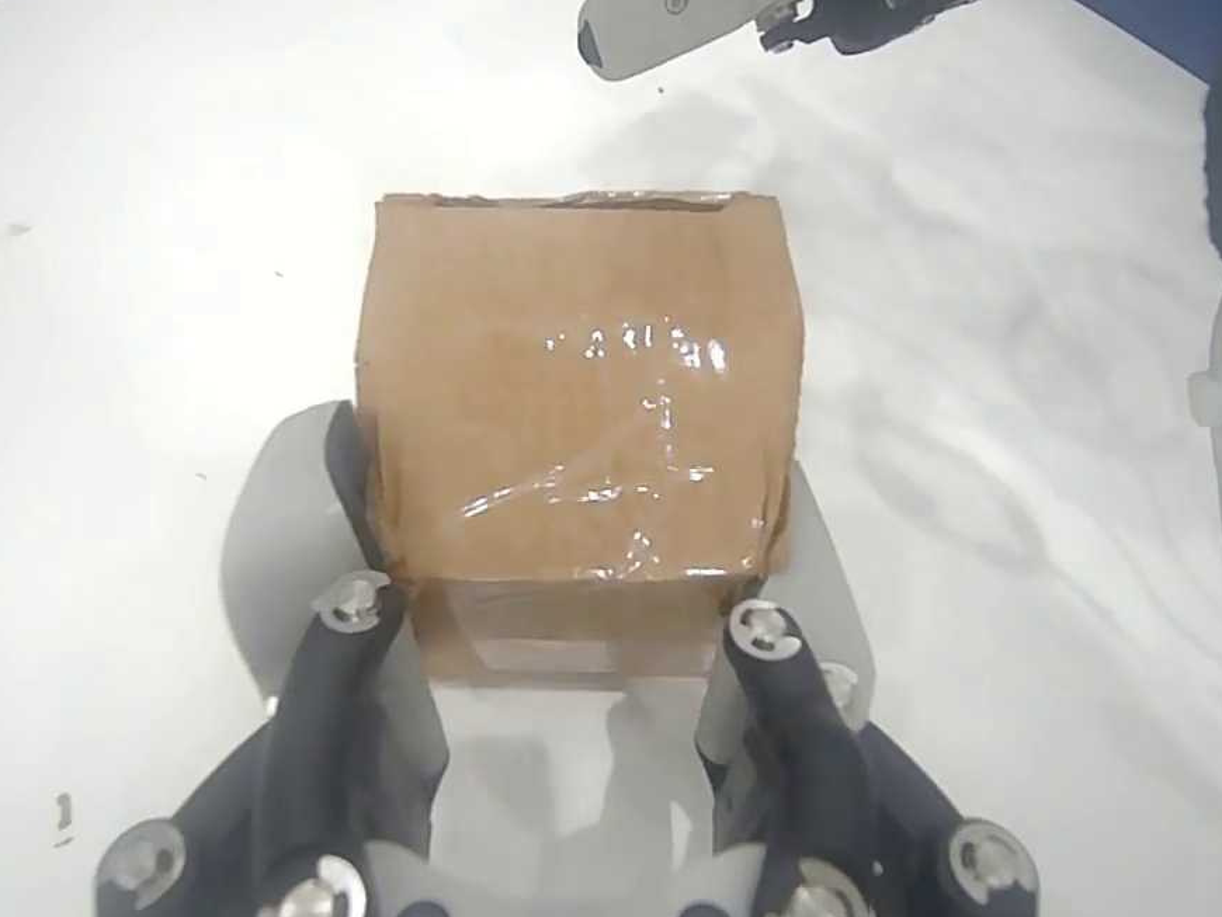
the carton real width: 0.070 m.
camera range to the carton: 0.112 m.
